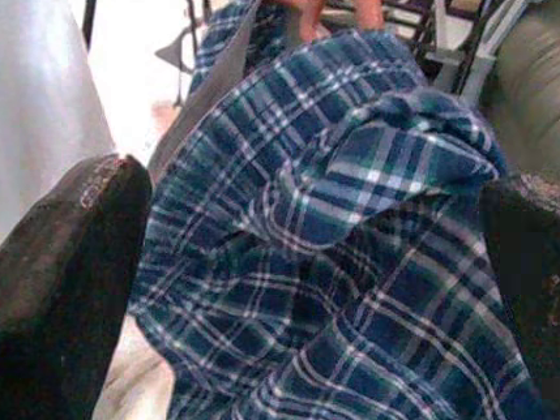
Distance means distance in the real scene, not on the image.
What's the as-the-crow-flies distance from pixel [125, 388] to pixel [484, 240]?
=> ~33.8 inches
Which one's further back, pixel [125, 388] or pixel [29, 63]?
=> pixel [125, 388]
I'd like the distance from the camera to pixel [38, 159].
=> ~19.4 inches
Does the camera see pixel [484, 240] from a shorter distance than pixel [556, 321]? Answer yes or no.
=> no
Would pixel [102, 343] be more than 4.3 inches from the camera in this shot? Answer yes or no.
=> no
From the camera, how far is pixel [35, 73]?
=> ~17.7 inches
